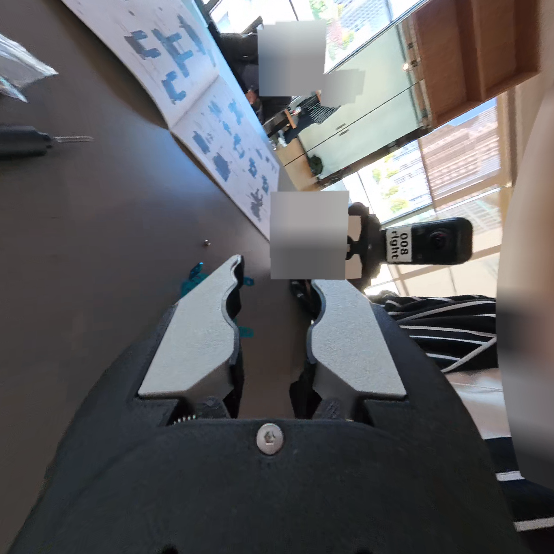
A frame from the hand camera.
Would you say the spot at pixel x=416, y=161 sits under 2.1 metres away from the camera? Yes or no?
no

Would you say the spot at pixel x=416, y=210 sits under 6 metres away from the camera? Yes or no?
yes

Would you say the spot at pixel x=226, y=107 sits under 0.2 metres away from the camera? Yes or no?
no

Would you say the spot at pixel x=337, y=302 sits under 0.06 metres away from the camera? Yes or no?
no

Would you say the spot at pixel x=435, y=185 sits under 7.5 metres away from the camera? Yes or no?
yes

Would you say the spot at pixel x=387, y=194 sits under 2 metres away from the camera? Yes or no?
no

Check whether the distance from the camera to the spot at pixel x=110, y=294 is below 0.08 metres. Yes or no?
no

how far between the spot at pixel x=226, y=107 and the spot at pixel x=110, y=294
roughly 0.4 metres

